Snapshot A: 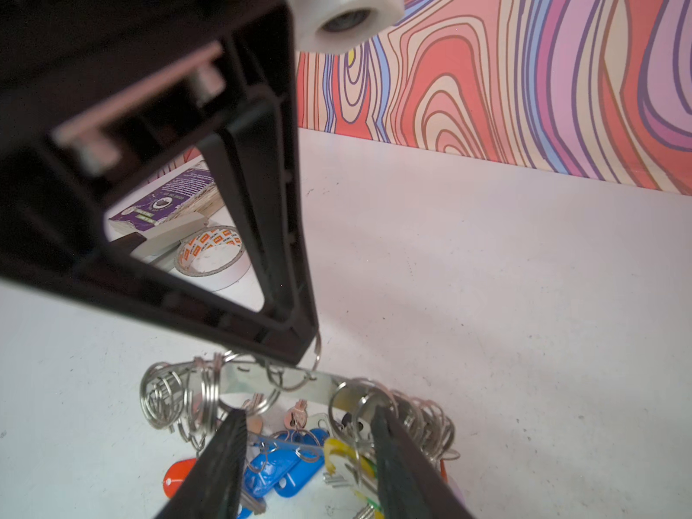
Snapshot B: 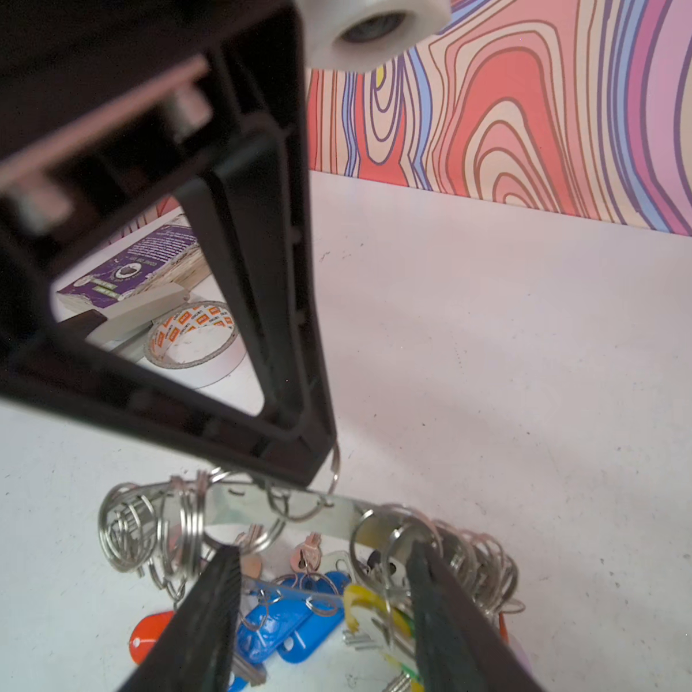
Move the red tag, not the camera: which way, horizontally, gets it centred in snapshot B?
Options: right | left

right

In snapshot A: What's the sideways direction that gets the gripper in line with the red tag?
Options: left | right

left

